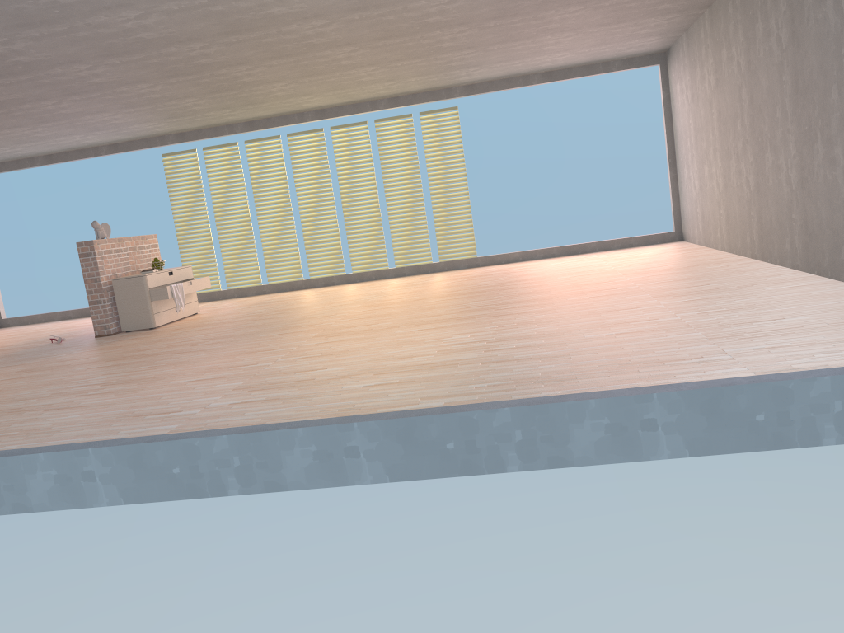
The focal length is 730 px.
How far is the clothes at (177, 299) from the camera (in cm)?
826.5
